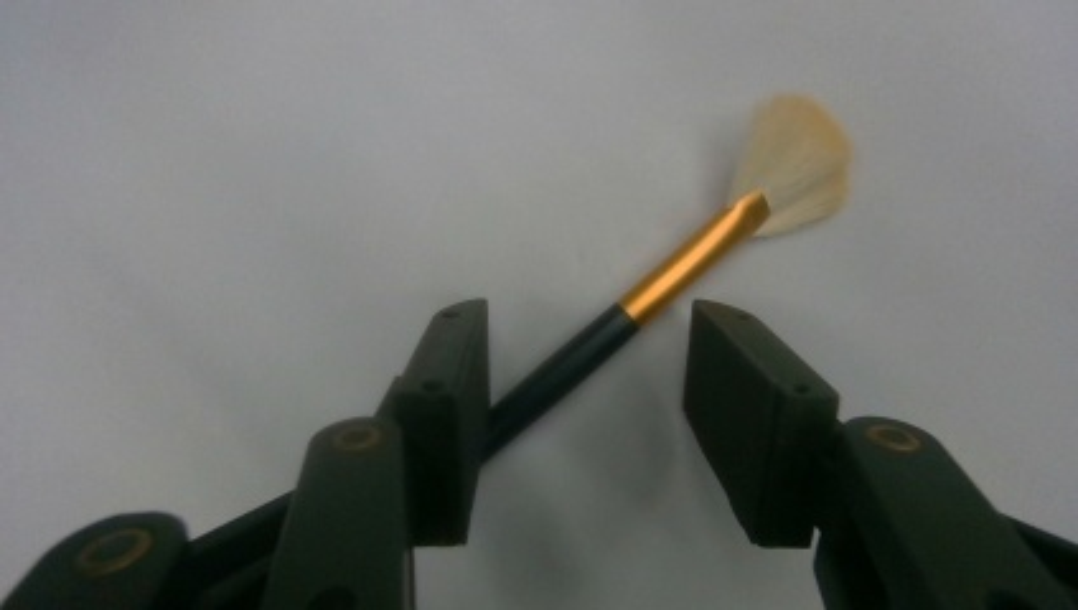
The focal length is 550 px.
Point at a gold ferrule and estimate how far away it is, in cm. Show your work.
Position in the image: (730, 227)
Opposite edges: (629, 312), (764, 200)
Apparent span = √((764 − 629)² + (312 − 200)²) = 175 px
Actual span ≈ 3.6 cm
Distance = focal length × actual span / apparent span = 550 × 3.6 / 175 = 11.3 cm
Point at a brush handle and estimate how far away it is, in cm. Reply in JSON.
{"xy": [603, 336], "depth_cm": 11.3}
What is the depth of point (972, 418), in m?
0.11
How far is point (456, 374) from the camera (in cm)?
7.4
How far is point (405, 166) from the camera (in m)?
0.12
